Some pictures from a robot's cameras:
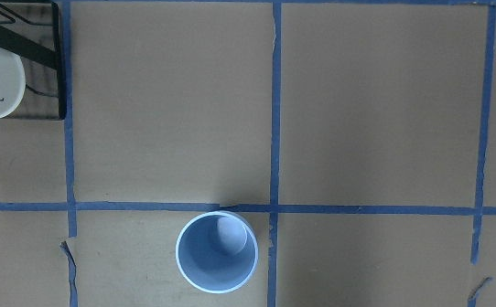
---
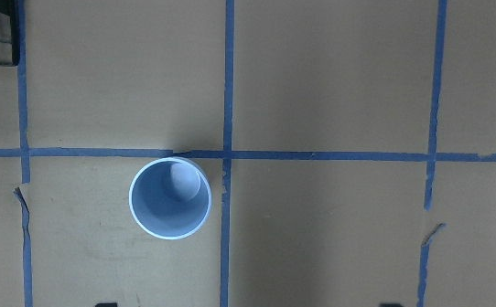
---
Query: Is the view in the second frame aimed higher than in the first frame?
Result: no
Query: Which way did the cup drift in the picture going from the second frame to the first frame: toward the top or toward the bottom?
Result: toward the bottom
